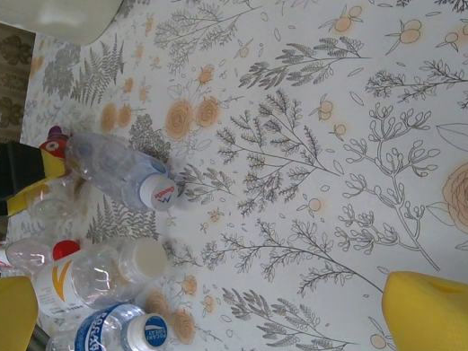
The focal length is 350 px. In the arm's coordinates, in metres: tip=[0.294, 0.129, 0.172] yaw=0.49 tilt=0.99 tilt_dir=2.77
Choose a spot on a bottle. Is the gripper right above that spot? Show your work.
Bottle: at (134, 178)
Spot straight below the gripper: (401, 263)
Error right in the picture ≈ -0.206 m
Error up in the picture ≈ 0.076 m
Picture right, in the arm's axes = (cos(yaw), sin(yaw)) = (cos(0.49), sin(0.49)) = (0.882, 0.471)
Picture up, in the arm's axes = (-sin(yaw), cos(yaw)) = (-0.471, 0.882)
Move = error right * picture right + error up * picture up = -0.206 * (0.882, 0.471) + 0.076 * (-0.471, 0.882) = (-0.217, -0.030) m
Goal = tip + move = (0.294, 0.129) + (-0.217, -0.030) = (0.077, 0.099) m
Distance to move = sqrt((-0.217)^2 + (-0.030)^2) = 0.219 m
Lined up (within 0.02 m)? 0.219 >= 0.02, so no
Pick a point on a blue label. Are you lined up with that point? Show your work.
Blue label: at (155, 326)
Spot straight below the gripper: (401, 263)
Error right in the picture ≈ -0.194 m
Error up in the picture ≈ -0.054 m
Picture right, in the arm's axes = (cos(yaw), sin(yaw)) = (cos(0.49), sin(0.49)) = (0.882, 0.471)
Picture up, in the arm's axes = (-sin(yaw), cos(yaw)) = (-0.471, 0.882)
Move = error right * picture right + error up * picture up = -0.194 * (0.882, 0.471) + (-0.054) * (-0.471, 0.882) = (-0.146, -0.139) m
Goal = tip + move = (0.294, 0.129) + (-0.146, -0.139) = (0.148, -0.010) m
Distance to move = sqrt((-0.146)^2 + (-0.139)^2) = 0.202 m
Lined up (within 0.02 m)? 0.202 >= 0.02, so no
